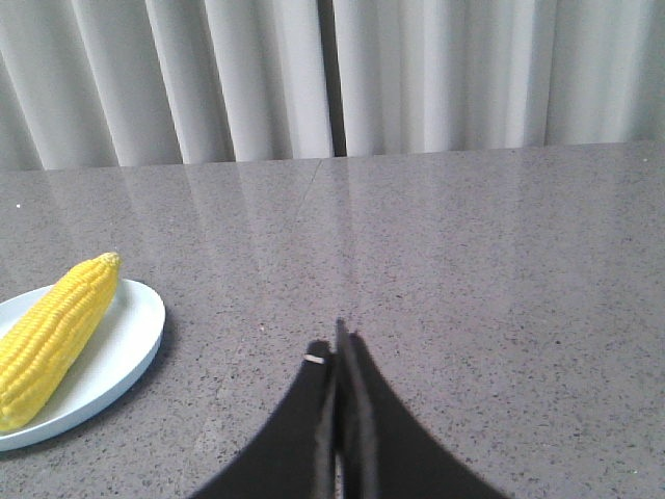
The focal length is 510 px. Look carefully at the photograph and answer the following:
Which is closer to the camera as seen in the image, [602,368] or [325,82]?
[602,368]

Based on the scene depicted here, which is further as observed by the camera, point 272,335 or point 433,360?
point 272,335

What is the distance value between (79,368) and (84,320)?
0.036m

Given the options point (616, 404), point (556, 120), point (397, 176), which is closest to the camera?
point (616, 404)

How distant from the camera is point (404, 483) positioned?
63mm

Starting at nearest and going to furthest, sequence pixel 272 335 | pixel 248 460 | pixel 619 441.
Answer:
pixel 248 460 → pixel 619 441 → pixel 272 335

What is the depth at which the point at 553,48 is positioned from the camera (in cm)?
68.3

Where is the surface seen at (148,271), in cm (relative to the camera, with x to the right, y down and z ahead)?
(-18.4, 3.5, 52.1)

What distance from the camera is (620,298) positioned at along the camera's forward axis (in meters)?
0.405

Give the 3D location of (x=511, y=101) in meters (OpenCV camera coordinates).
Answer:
(0.251, -0.187, 0.707)

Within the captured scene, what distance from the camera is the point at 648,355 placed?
34.9cm

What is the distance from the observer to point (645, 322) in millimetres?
378

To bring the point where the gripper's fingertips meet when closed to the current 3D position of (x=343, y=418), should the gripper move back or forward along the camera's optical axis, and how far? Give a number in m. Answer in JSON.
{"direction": "back", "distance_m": 0.026}

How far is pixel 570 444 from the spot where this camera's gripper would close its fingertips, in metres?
0.240

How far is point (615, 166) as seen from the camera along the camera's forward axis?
2.068ft

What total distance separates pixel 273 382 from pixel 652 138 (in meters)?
0.646

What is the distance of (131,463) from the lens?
1.030ft

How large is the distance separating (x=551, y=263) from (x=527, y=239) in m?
0.046

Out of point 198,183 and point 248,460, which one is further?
point 198,183

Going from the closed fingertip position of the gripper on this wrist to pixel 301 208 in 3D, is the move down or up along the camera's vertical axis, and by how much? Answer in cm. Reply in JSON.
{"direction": "up", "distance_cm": 6.7}

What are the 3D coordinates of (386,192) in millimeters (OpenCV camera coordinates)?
(70, -55, 634)

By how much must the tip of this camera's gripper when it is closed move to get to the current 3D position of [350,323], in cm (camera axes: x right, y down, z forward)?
(1.4, 3.8, 29.5)

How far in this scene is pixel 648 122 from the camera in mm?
704

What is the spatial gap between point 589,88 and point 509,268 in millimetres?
378

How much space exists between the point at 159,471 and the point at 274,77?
59.0 cm

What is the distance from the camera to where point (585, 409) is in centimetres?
31.5

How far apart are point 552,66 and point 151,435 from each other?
2.150ft
